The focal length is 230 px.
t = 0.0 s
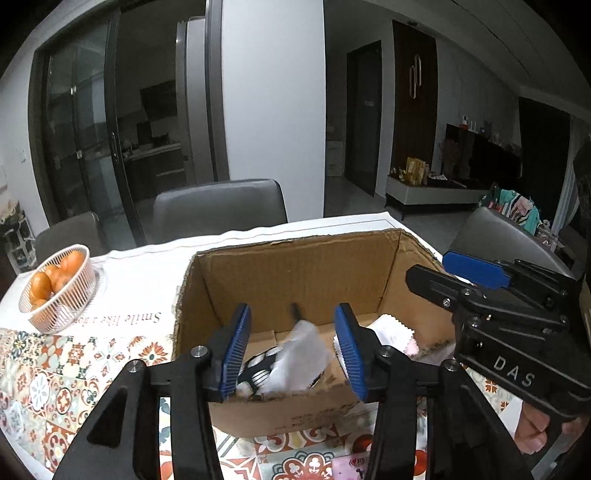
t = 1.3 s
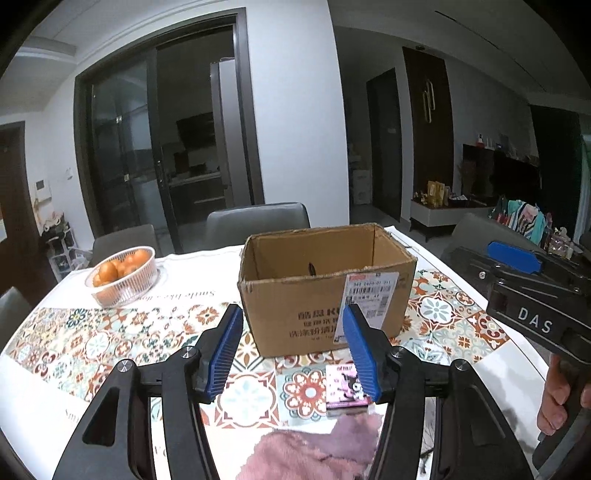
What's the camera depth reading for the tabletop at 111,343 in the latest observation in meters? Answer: 0.34
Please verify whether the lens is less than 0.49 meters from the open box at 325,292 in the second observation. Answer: yep
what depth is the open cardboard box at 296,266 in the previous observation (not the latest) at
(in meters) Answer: 0.23
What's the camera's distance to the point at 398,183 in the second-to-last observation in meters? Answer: 2.09
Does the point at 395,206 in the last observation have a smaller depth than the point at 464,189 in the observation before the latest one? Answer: nope
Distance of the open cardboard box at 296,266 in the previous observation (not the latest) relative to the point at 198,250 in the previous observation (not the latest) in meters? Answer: 0.33
